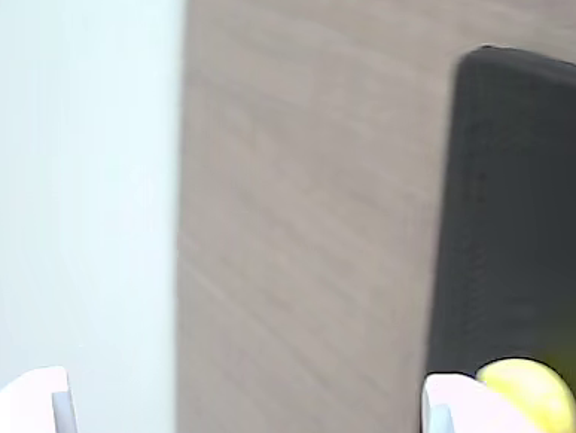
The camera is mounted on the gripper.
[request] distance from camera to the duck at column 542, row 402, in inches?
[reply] 8.3 inches
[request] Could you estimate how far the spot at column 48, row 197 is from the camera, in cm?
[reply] 38.3 centimetres
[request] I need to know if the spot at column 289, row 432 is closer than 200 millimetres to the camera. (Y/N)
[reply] N
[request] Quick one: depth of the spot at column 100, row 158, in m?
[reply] 0.391 metres
